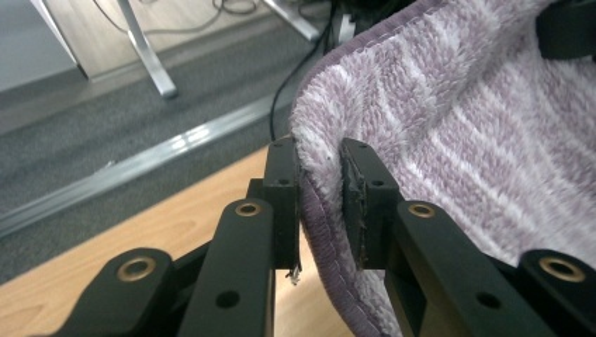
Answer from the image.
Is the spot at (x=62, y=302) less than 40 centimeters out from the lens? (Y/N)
Y.
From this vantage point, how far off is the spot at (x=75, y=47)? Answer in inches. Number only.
57.1
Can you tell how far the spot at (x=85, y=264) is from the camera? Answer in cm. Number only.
28.7
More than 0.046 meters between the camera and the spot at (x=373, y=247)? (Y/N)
Y.
